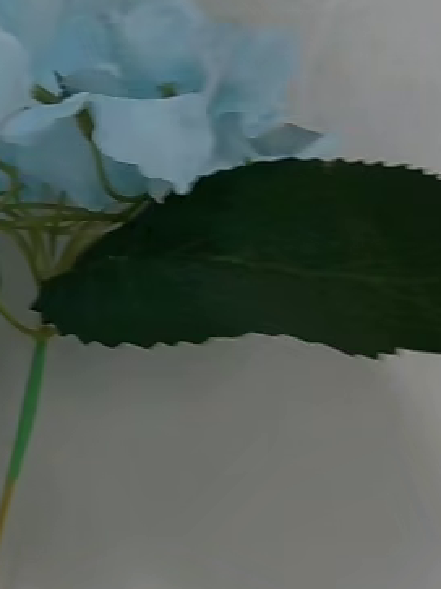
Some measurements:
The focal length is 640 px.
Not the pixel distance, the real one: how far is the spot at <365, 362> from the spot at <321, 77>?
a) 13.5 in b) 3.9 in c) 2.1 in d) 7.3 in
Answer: b) 3.9 in
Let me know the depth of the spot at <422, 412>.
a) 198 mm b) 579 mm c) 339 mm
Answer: a) 198 mm
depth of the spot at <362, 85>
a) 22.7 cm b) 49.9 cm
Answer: a) 22.7 cm
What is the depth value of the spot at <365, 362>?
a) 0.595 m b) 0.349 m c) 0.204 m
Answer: c) 0.204 m
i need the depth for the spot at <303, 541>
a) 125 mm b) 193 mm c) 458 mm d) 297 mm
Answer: b) 193 mm
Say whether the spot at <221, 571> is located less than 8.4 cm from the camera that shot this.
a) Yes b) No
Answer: b) No
